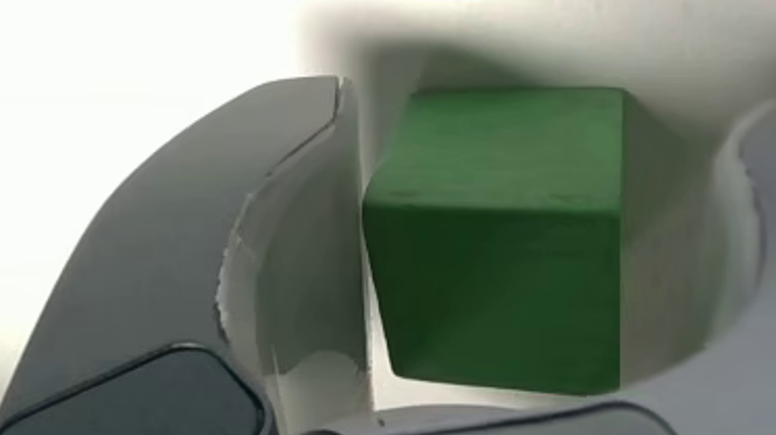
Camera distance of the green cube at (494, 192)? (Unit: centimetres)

Roughly 12.4 centimetres

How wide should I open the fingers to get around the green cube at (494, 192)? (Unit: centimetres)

Roughly 3.8 centimetres

